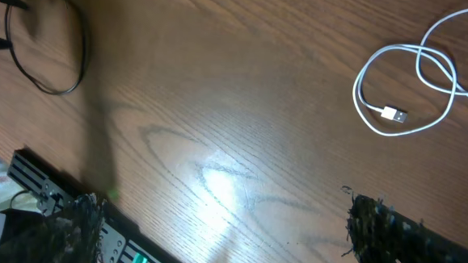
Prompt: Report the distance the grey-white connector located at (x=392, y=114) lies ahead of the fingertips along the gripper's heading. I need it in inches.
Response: Something like 9.1 in.

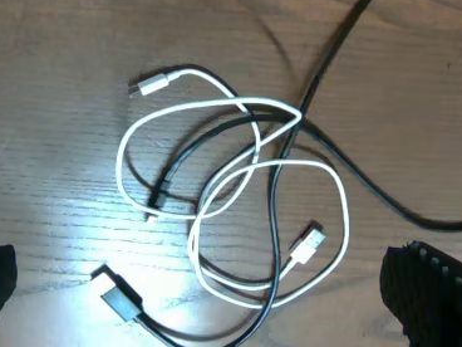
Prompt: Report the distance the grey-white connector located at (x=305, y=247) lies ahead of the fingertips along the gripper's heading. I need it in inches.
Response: Something like 5.7 in.

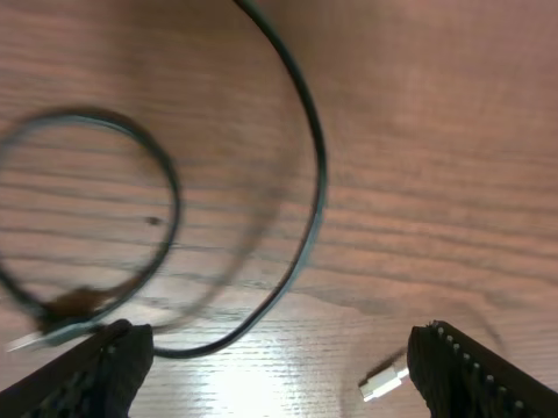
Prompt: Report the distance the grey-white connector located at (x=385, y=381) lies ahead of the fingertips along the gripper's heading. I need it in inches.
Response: Something like 3.4 in.

